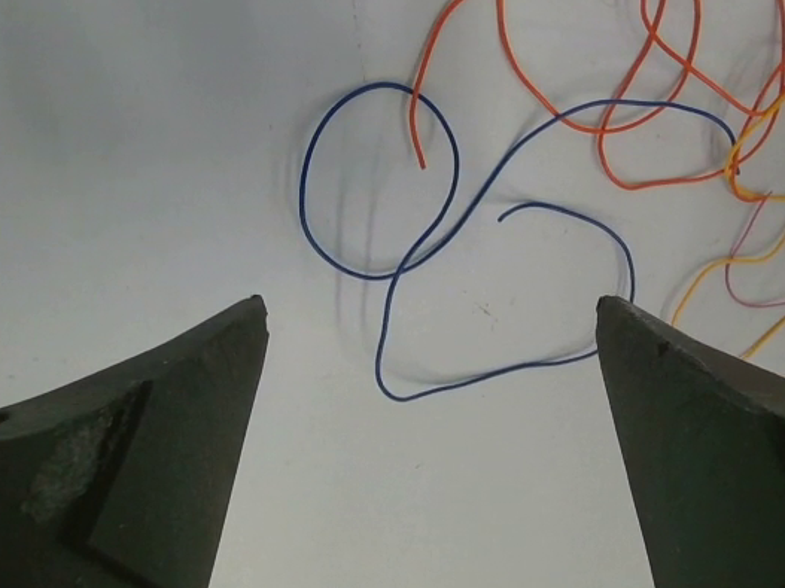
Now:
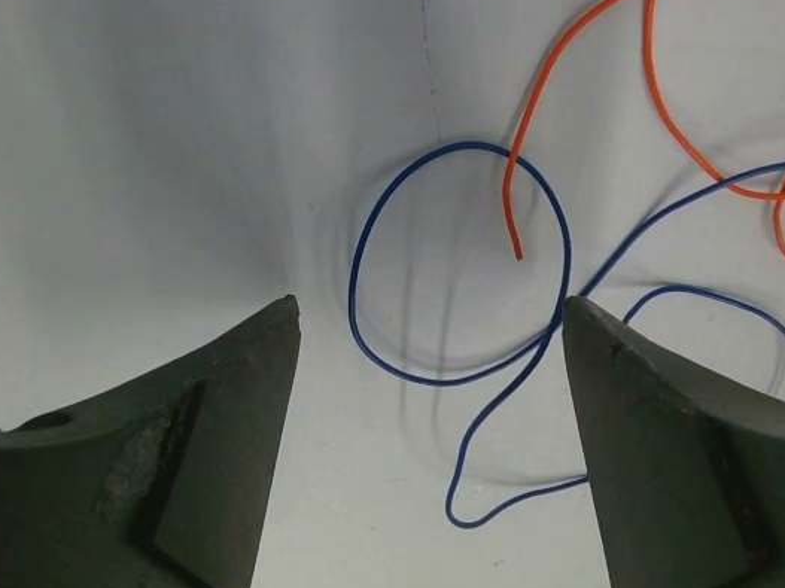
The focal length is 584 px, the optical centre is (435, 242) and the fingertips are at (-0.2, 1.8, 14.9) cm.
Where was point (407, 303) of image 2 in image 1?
[341, 210]
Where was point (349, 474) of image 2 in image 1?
[293, 366]
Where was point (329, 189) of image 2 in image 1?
[285, 114]
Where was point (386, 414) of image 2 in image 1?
[325, 307]
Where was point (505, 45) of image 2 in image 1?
[407, 14]
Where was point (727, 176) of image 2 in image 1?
[562, 113]
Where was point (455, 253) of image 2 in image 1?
[376, 168]
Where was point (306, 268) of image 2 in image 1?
[265, 176]
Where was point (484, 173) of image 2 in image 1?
[396, 106]
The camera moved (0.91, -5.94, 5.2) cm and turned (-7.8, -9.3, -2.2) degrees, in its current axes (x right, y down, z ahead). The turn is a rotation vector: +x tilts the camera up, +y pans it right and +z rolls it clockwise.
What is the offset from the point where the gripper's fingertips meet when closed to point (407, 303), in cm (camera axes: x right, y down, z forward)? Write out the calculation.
In image 1: (341, 210)
Lens distortion: small
Corrected for the turn = (341, 210) rotated by (7.8, 9.3, 2.2) degrees = (439, 128)
Shift in y = 128 − 303 = -175 px
Pixels from centre = 128 − 242 = -114 px
Depth = (focal length × move down − pixels from centre × move ahead) ÷ shift = (584 × (-5.94) − (-114) × 5.2) ÷ (-175) = (-3468.96 − (-592.8)) ÷ (-175) = -2876.16 ÷ (-175) = 16.4 cm
Right of the camera = (x − centre x) × depth ÷ focal length = (407 − 435) × 16.4 ÷ 584 = -0.8 cm
Down from the camera = (y − centre y) × depth ÷ focal length = (303 − 242) × 16.4 ÷ 584 = 1.7 cm
Offset = (right, down, depth) − fingertips = (-0.8, 1.7, 16.4) − (-0.2, 1.8, 14.9) = (-0.6, -0.1, 1.5) cm
Between the fingers? maybe
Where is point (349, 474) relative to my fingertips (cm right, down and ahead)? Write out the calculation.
In image 1: (293, 366)
Lens distortion: small
Corrected for the turn = (293, 366) rotated by (7.8, 9.3, 2.2) degrees = (389, 279)
Shift in y = 279 − 474 = -195 px
Pixels from centre = 279 − 242 = 37 px
Depth = (focal length × move down − pixels from centre × move ahead) ÷ shift = (584 × (-5.94) − 37 × 5.2) ÷ (-195) = (-3468.96 − 192.4) ÷ (-195) = -3661.36 ÷ (-195) = 18.8 cm
Right of the camera = (x − centre x) × depth ÷ focal length = (349 − 435) × 18.8 ÷ 584 = -2.8 cm
Down from the camera = (y − centre y) × depth ÷ focal length = (474 − 242) × 18.8 ÷ 584 = 7.5 cm
Offset = (right, down, depth) − fingertips = (-2.8, 7.5, 18.8) − (-0.2, 1.8, 14.9) = (-2.6, 5.7, 3.9) cm
Between the fingers? no
